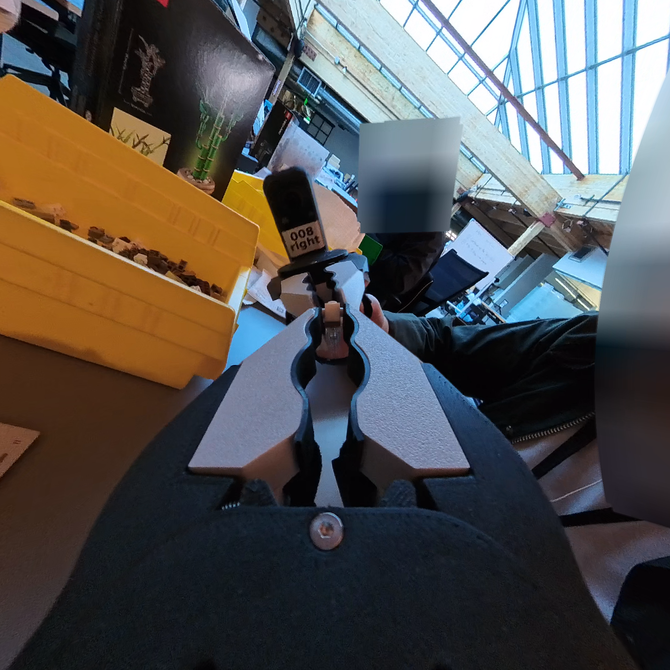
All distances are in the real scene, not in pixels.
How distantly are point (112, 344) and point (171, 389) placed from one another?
5.6 cm

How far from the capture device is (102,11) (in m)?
0.270

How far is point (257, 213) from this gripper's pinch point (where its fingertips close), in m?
0.449

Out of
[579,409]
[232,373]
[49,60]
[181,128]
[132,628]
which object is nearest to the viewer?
[132,628]

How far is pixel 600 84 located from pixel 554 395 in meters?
6.932

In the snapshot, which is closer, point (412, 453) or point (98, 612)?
point (98, 612)

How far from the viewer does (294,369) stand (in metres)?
0.093

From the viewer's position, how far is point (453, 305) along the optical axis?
447.9cm

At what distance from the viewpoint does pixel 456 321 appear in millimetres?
590

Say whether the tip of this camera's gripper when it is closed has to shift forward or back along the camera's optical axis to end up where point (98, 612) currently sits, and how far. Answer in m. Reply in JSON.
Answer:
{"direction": "back", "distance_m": 0.111}

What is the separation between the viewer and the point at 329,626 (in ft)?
0.132

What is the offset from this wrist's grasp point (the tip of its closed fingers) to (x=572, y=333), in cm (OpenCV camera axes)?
(31.2, 1.2, 21.6)

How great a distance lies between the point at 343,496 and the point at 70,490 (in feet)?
0.627

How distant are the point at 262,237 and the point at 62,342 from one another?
39.5 cm

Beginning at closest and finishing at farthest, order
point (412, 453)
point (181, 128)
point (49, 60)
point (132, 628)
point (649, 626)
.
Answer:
point (132, 628), point (412, 453), point (649, 626), point (181, 128), point (49, 60)

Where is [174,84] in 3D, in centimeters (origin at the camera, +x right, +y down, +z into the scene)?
(-18.9, -29.4, 33.0)

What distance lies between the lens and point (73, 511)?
147 mm

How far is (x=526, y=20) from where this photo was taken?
4.740 metres

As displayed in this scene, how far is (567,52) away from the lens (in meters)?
4.551

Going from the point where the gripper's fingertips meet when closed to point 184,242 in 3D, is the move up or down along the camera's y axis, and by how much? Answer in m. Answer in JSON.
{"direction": "up", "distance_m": 0.099}

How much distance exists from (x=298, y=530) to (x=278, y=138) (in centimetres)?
139.2

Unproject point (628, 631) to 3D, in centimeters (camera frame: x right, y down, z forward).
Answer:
(21.9, 22.1, 21.0)

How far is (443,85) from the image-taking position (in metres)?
4.928

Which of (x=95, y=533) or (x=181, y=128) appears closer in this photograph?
(x=95, y=533)

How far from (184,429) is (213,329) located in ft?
0.438

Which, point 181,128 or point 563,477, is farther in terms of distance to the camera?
point 181,128

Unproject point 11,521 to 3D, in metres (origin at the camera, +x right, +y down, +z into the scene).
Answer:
(-0.153, 0.088, 0.132)
